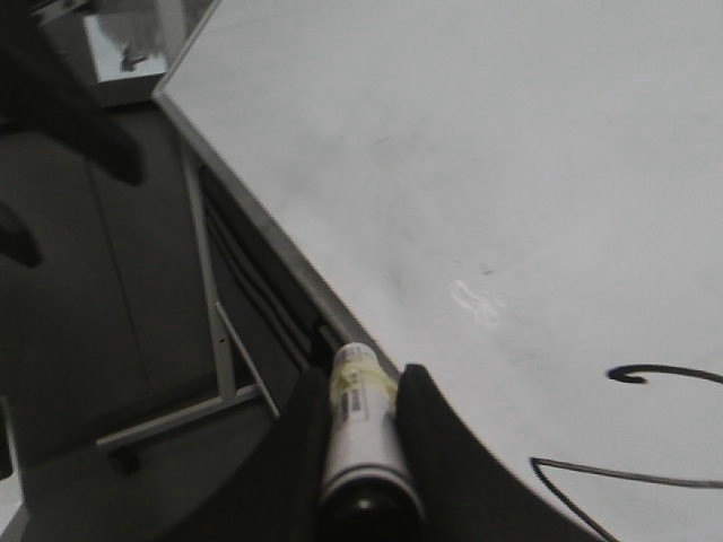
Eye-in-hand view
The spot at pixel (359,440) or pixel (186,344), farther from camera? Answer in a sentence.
Of the two, the spot at pixel (359,440) and pixel (186,344), the farther is pixel (186,344).
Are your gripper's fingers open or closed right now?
They look closed around a pale cylindrical object.
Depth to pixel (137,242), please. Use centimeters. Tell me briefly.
Pixel (137,242) sits 100.6 cm from the camera.
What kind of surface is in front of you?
A pale, whitish-grey tabletop with some marks and dark cord-like strands on it.
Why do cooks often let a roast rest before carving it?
So the meat keeps more of its juices.
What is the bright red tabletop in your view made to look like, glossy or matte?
The tabletop isn't red; it's whitish grey.
